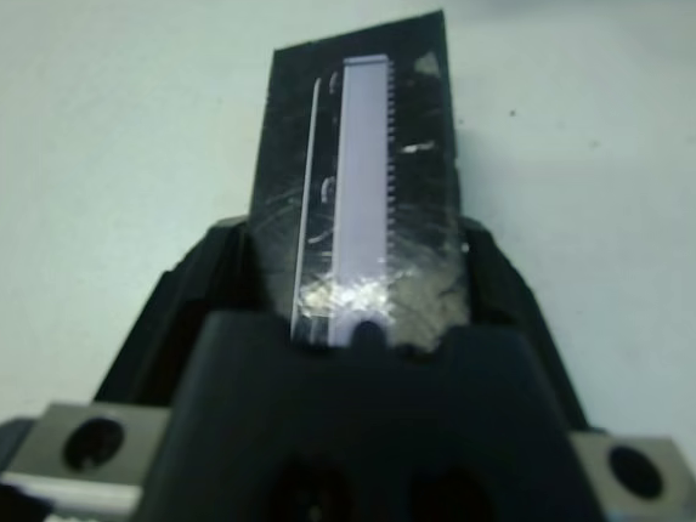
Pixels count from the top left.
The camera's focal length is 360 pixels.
Input: The spot at pixel (510, 287) is how far from the camera? Round it. Reply in plain English.
Output: The camera sees the spot at pixel (510, 287) at a depth of 0.08m.
Input: In this image, is the spot at pixel (148, 66) over 0.2m away from the camera? (Y/N)
Output: N.
Input: What's the as-the-crow-flies distance from the spot at pixel (691, 484) to the spot at pixel (510, 287)? Round it. Reply in plain English.
Output: Measured in 3D, the distance from the spot at pixel (691, 484) to the spot at pixel (510, 287) is 0.04m.
Input: What's the distance to the spot at pixel (443, 213) from the camera position? Round it. Reply in plain English.
Output: The camera is separated from the spot at pixel (443, 213) by 0.09m.
